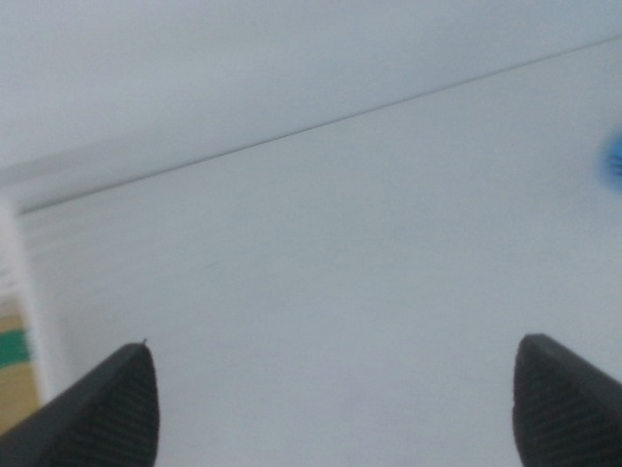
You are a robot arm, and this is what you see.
In this picture, how far from the camera is the yellow tea bottle near <5, 388>? In inches, please.
16.2

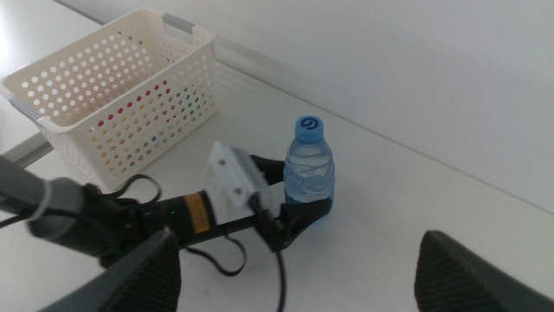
In this picture, how far from the camera is the basket wall near <148, 121>? In inches, please.
22.4

